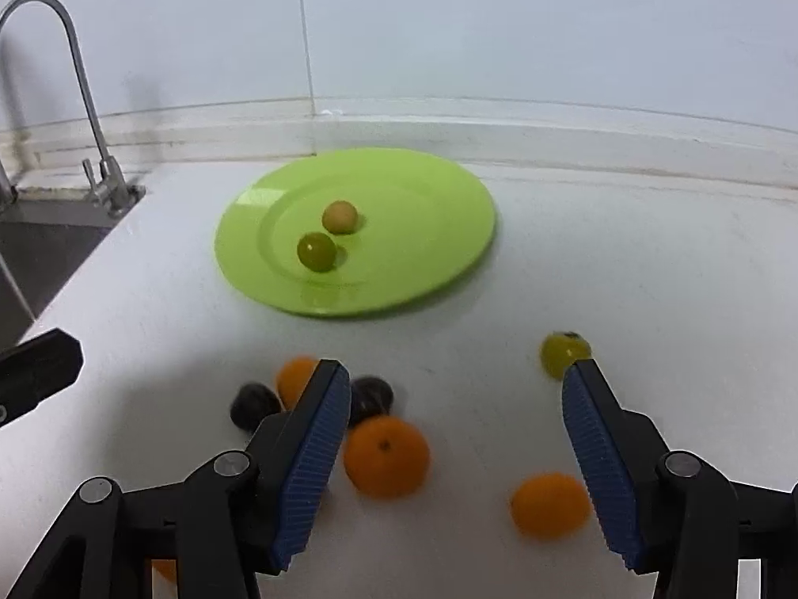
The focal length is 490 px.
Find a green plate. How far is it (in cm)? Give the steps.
Location: (429, 217)
Endpoints: (215, 255), (494, 208)
Apparent size = √((494 - 215)² + (255 - 208)²) = 283 px
True size ≈ 21.7 cm
Depth = focal length × true size / apparent size = 490 × 21.7 / 283 = 37.6 cm
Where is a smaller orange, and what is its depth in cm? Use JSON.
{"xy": [385, 453], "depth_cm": 19.9}
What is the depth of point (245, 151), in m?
0.494
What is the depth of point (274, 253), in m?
0.356
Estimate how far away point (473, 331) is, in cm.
30.4
